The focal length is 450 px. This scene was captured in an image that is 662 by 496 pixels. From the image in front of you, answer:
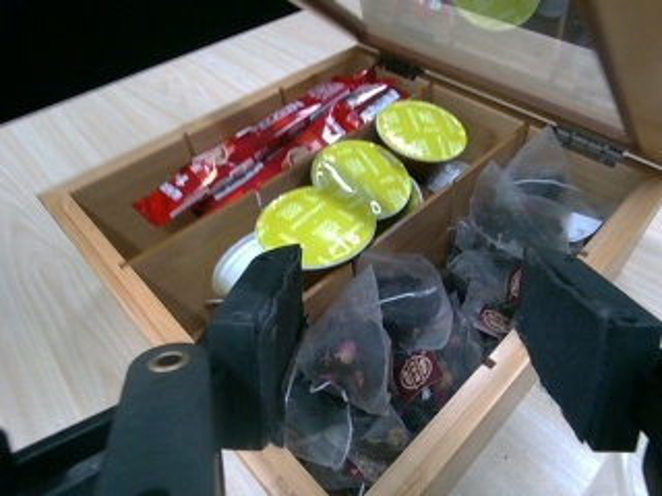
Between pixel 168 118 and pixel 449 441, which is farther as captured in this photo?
pixel 168 118

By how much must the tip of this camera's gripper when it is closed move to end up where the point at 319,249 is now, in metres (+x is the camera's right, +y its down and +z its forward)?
(-0.023, -0.006, 0.077)

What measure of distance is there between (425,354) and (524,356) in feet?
0.136

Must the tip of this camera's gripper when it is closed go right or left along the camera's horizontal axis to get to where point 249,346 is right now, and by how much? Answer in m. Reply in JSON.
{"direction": "left", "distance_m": 0.032}

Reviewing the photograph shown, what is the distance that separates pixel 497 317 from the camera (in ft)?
0.656

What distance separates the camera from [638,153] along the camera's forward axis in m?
0.207

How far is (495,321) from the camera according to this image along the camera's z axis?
0.648 ft

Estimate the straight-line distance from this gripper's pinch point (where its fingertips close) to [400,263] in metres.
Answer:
0.084

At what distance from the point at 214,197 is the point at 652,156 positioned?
215mm

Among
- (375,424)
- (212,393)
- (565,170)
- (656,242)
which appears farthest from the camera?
(656,242)

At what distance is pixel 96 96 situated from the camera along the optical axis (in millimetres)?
464

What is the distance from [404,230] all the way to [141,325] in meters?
0.116

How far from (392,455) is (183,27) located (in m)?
0.654

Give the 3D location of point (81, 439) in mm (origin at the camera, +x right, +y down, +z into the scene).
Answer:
(-34, 26, 64)

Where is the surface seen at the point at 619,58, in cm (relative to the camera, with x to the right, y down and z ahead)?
(8.5, -5.6, 12.5)

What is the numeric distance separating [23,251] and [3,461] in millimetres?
316

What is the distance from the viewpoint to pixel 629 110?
152mm

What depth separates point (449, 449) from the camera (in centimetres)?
13.6

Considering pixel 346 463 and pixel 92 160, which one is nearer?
pixel 346 463

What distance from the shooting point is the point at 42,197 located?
24.0cm

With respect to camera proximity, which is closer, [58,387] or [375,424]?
[375,424]

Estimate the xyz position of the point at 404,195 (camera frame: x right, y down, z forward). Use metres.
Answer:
(0.039, -0.028, 0.234)

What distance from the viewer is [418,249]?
0.224 metres

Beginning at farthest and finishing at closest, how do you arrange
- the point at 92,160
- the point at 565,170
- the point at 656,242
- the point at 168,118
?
1. the point at 168,118
2. the point at 92,160
3. the point at 656,242
4. the point at 565,170

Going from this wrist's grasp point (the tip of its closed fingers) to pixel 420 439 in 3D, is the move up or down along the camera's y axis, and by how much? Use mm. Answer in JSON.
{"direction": "down", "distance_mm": 54}

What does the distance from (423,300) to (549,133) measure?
114mm

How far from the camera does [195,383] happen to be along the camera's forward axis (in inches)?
2.48
